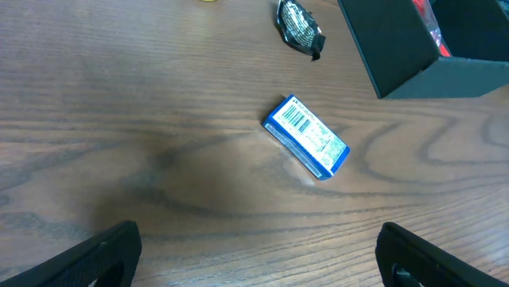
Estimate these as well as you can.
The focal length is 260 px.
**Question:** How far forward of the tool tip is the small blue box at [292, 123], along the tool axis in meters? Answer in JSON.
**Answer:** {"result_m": 0.141}

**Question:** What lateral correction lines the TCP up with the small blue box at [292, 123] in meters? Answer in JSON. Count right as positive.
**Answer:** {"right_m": 0.032}

